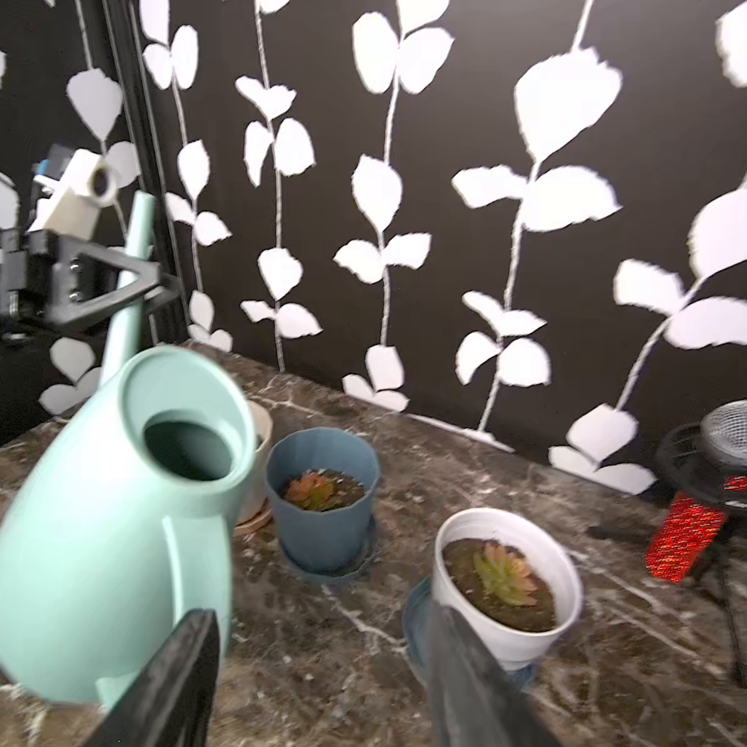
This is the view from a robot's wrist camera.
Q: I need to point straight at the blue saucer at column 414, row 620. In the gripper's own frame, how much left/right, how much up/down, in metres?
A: right: 0.111 m / down: 0.351 m
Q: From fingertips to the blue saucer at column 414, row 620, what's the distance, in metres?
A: approximately 0.447 m
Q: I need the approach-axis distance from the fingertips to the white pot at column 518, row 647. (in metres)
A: approximately 0.167 m
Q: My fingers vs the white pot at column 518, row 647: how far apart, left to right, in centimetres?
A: right: 17.3 cm
